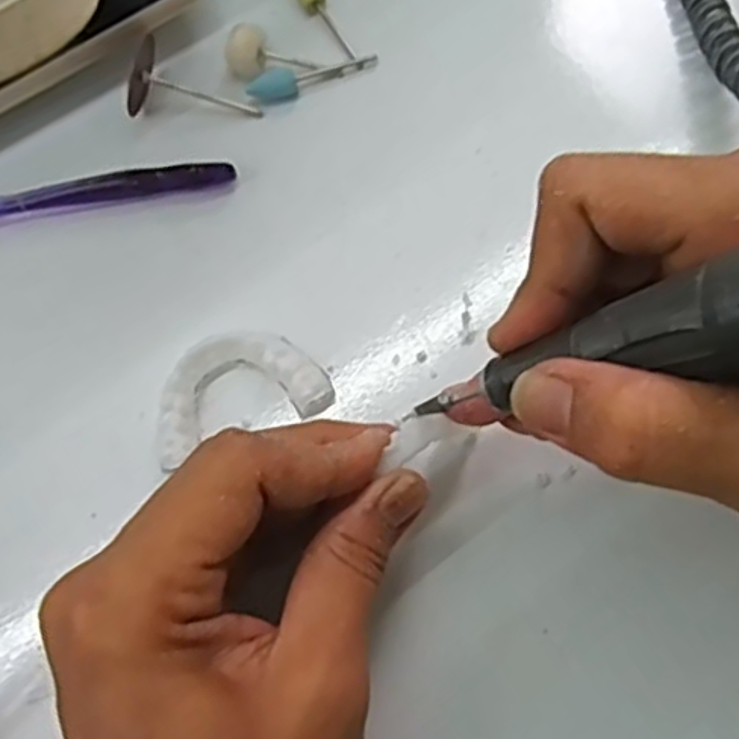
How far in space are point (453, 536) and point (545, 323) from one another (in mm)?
98

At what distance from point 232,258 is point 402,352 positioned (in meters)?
0.072

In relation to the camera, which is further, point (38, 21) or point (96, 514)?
point (96, 514)

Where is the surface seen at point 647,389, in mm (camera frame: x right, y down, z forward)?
(60, 4, 176)

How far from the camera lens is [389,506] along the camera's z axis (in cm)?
24.8

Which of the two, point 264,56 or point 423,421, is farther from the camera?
point 264,56

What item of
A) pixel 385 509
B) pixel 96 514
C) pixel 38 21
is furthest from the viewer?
pixel 96 514

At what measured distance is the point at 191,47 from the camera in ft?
1.136

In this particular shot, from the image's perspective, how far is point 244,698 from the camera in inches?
8.39

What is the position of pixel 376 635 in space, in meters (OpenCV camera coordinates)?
(0.003, 0.085, 0.275)

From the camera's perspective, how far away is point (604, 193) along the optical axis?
189 mm

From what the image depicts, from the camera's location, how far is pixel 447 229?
1.013 feet

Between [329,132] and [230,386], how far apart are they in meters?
0.105

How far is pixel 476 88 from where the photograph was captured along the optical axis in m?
0.326

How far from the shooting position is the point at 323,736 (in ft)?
0.705

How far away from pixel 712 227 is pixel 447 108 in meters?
0.166

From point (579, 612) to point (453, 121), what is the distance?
0.607 ft

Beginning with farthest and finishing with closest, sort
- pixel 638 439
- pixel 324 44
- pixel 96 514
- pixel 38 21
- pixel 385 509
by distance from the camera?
pixel 324 44
pixel 96 514
pixel 385 509
pixel 38 21
pixel 638 439

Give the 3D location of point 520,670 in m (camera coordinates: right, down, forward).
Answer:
(0.049, 0.096, 0.267)

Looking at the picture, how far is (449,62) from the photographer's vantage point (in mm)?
330

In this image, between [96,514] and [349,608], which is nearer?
[349,608]

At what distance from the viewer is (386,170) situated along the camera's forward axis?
0.321 metres

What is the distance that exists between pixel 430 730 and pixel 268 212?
0.189m
